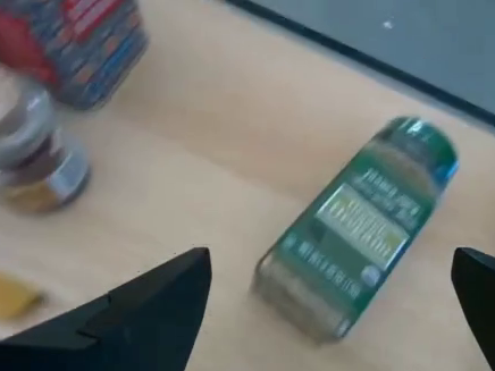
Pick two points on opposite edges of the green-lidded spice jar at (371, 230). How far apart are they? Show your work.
True span ≈ 4.1 cm
Edges: (321, 192), (402, 254)
Span in the image = √((402 − 321)² + (254 − 192)²) = 102 px
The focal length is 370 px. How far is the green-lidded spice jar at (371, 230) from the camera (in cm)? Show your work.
Distance from the camera = focal length × true span / span in the image = 370 × 4.1 / 102 = 14.9 cm
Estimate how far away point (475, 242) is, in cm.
20.1
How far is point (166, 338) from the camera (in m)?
0.076
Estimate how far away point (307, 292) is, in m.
0.135
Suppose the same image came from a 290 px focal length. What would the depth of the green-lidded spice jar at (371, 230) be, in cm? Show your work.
Distance from the camera = focal length × true span / span in the image = 290 × 4.1 / 102 = 11.7 cm
